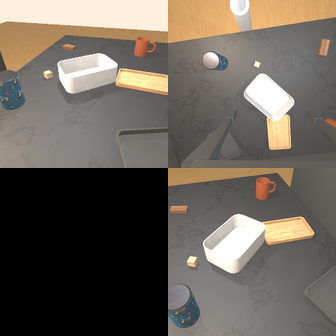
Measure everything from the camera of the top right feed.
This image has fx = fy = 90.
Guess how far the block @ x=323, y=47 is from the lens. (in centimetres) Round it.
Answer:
About 43 centimetres
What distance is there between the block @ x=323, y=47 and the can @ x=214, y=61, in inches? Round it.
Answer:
About 20 inches
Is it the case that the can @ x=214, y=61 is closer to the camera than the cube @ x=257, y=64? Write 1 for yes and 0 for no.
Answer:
1
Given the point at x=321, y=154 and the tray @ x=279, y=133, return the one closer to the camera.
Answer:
The tray @ x=279, y=133
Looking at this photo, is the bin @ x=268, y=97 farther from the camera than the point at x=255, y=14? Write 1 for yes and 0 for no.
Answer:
0
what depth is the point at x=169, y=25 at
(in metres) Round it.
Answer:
About 1.36 metres
